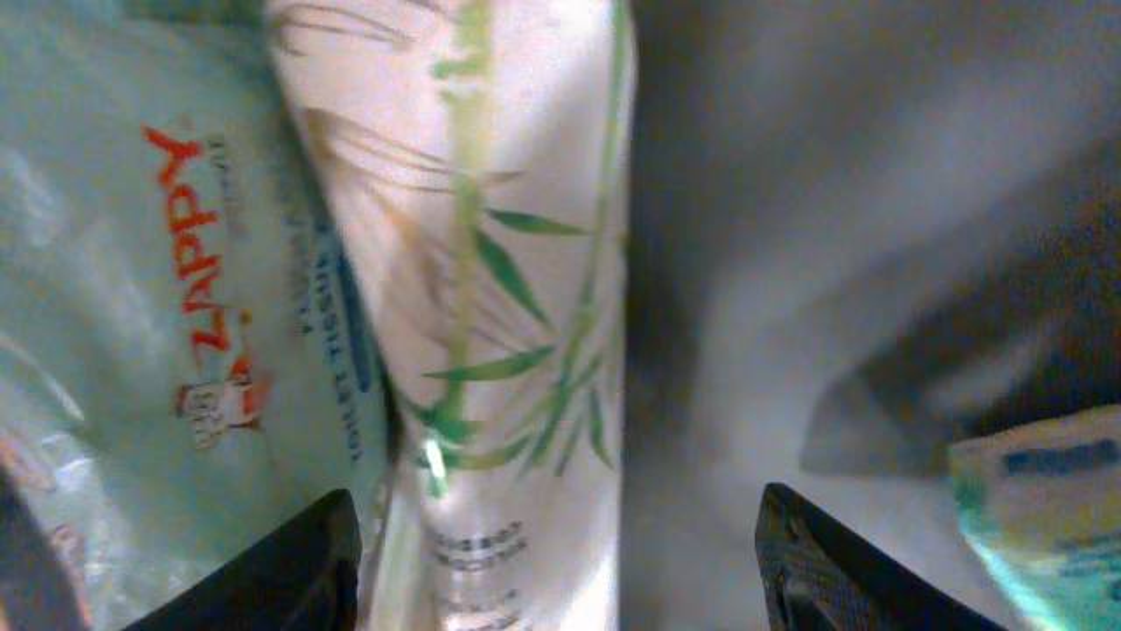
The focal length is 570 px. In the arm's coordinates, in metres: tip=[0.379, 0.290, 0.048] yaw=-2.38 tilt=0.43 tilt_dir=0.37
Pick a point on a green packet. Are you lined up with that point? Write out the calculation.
Green packet: pixel (1037, 474)
Spot straight below the gripper: (556, 517)
Offset right in the picture: about 0.063 m
Offset up in the picture: about 0.020 m
Picture right, in the arm's axes = (cos(yaw), sin(yaw)) = (cos(-2.38), sin(-2.38)) = (-0.724, -0.690)
Picture up, in the arm's axes = (-sin(yaw), cos(yaw)) = (0.690, -0.724)
Move = offset right * picture right + offset up * picture up = 0.063 * (-0.724, -0.690) + 0.020 * (0.690, -0.724) = (-0.032, -0.058) m
Target = tip + move = (0.379, 0.290) + (-0.032, -0.058) = (0.347, 0.232) m
Distance to move = sqrt((-0.032)^2 + (-0.058)^2) = 0.066 m
Lined up (within 0.02 m)? 0.066 >= 0.02, so no
